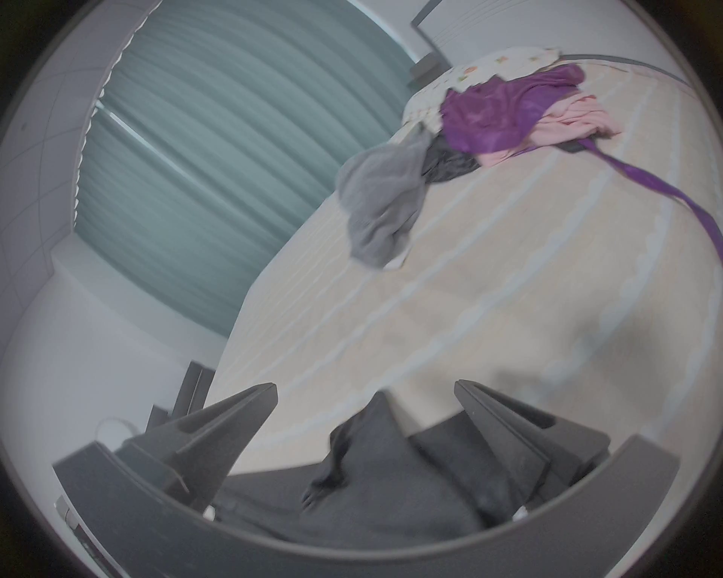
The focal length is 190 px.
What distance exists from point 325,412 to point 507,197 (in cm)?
33.9

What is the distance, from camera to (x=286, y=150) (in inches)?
43.58

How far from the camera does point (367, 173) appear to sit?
0.941 feet

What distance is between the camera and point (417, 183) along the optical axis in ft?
0.998

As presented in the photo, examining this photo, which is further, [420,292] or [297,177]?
[297,177]

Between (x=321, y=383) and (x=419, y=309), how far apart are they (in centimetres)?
16.2

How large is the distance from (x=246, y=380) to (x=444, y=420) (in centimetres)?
51.4

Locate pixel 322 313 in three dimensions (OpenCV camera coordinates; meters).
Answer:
(-0.067, 0.043, 0.341)

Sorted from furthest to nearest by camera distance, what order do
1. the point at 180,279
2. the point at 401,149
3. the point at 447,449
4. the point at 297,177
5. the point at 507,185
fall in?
1. the point at 180,279
2. the point at 297,177
3. the point at 401,149
4. the point at 507,185
5. the point at 447,449

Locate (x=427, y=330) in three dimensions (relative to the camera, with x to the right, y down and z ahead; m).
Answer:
(0.064, 0.040, 0.179)

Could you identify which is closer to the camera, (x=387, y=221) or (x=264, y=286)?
(x=387, y=221)

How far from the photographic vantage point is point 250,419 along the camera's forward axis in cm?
6.6

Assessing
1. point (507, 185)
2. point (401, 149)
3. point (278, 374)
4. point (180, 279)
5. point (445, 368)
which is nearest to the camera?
point (445, 368)

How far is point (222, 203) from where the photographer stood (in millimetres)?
1217

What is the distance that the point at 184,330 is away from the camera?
1791mm

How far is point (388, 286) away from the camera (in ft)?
0.839

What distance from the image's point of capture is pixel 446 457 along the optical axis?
0.341 feet

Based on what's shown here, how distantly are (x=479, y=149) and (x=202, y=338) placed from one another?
9.312 ft

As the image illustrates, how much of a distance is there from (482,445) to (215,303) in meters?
2.357

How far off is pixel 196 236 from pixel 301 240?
4.074 ft

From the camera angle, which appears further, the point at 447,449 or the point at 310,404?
the point at 310,404

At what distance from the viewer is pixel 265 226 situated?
4.592 feet

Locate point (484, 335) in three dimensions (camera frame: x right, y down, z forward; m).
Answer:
(0.100, 0.037, 0.139)
